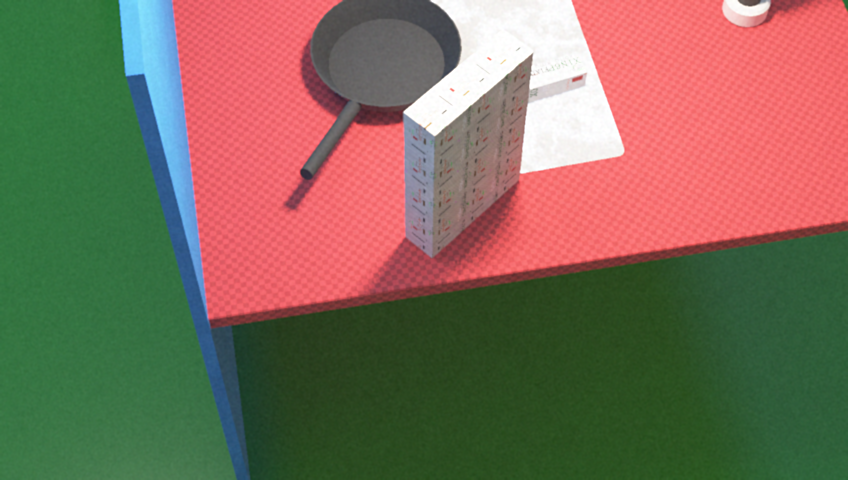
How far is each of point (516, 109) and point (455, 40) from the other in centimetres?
31.8

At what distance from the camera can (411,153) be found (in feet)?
6.201

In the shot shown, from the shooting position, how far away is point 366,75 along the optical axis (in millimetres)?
2242

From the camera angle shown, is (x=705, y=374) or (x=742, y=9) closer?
(x=742, y=9)

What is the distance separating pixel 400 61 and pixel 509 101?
378 mm

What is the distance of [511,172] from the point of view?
209.6 cm

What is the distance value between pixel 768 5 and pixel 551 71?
0.388 meters

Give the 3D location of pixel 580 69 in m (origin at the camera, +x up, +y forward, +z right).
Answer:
(0.268, 2.209, 0.246)

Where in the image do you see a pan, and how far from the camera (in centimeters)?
(380, 59), 226.0 centimeters

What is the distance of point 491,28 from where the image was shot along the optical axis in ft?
7.550

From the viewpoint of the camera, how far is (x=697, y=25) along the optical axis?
2.308 m

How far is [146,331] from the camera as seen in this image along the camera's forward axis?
2703mm

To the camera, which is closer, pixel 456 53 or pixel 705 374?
pixel 456 53

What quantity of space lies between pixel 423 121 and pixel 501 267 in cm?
32.6

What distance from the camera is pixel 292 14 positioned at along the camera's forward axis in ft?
7.598

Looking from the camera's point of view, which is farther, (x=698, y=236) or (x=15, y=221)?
(x=15, y=221)

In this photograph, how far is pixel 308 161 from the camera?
81.45 inches

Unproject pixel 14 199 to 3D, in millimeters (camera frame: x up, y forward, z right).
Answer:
(83, 2864, -834)
